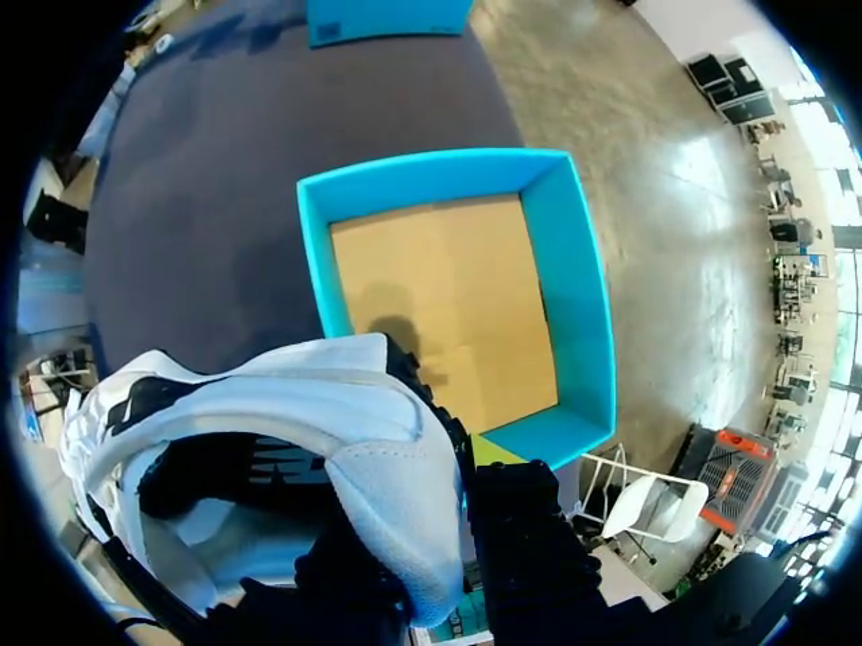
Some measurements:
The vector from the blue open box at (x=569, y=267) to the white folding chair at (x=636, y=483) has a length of 56.6 inches.
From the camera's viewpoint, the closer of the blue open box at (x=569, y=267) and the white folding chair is the blue open box.
